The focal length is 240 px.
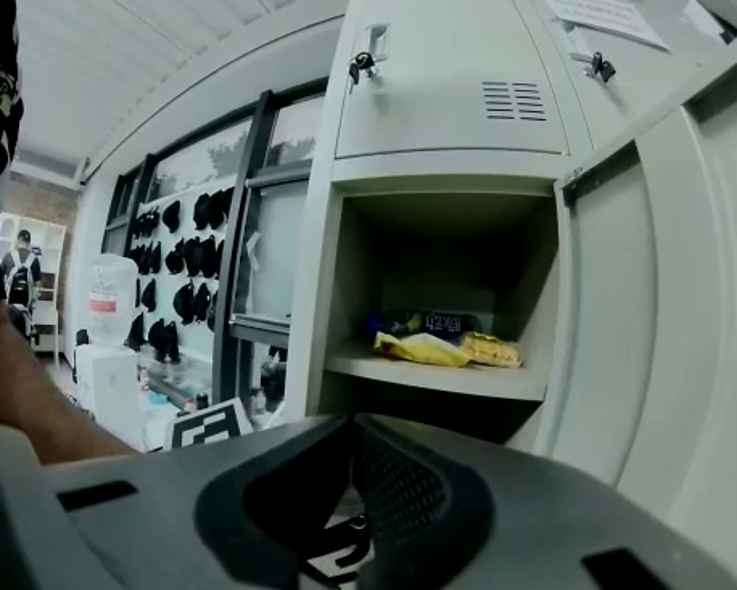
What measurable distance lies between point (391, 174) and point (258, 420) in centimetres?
165.9

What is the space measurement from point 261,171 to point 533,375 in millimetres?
1461

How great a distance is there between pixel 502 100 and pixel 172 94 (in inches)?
91.26

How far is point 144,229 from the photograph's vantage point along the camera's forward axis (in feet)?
5.614

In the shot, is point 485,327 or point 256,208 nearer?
point 485,327

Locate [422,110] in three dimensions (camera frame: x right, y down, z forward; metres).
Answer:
(0.065, -0.214, 0.241)

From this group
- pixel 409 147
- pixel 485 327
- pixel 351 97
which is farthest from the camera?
pixel 485 327

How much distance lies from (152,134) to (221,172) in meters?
1.178

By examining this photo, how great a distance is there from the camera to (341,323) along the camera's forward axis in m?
0.379

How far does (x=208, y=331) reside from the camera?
1.371 meters

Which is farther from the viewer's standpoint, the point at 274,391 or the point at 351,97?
the point at 274,391

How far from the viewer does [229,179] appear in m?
1.363

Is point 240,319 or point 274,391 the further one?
point 274,391

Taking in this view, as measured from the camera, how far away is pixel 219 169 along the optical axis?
1.434m

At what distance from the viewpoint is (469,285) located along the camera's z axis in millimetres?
605

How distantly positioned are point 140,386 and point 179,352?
0.607 m

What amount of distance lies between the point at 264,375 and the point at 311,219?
4.473 ft

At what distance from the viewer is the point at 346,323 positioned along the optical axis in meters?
0.403

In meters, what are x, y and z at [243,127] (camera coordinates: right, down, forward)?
(-0.870, -1.194, 1.394)

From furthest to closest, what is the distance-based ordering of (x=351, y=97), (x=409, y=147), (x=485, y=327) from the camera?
(x=485, y=327) > (x=351, y=97) > (x=409, y=147)

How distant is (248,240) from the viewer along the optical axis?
124.4cm

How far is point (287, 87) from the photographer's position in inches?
47.88

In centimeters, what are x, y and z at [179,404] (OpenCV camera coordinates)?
(-143.1, 85.0, 147.0)
